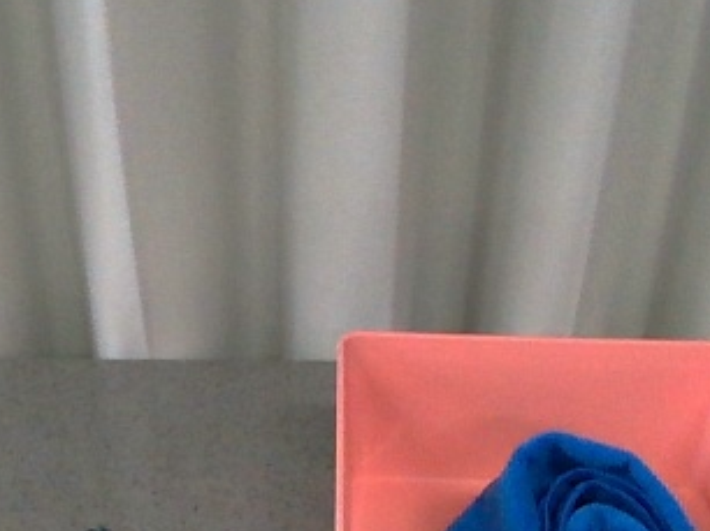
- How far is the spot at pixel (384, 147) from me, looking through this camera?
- About 66.9cm
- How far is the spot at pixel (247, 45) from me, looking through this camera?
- About 66.3cm
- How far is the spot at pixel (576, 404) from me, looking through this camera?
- About 57.6cm
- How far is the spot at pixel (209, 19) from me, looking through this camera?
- About 64.9cm
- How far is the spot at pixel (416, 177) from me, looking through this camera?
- About 69.3cm
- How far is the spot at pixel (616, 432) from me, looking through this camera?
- About 58.5cm
